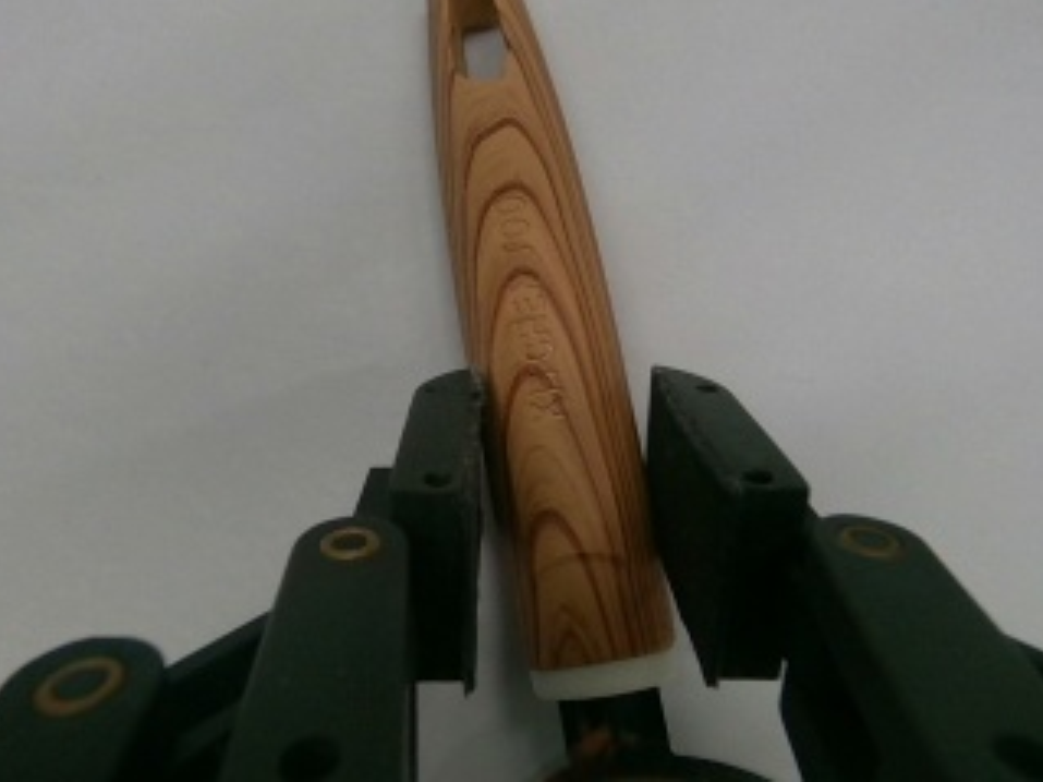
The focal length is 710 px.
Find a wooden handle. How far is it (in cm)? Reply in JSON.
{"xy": [541, 325], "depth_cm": 9.3}
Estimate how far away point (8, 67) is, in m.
0.13
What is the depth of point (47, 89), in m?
0.13
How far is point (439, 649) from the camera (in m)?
0.08
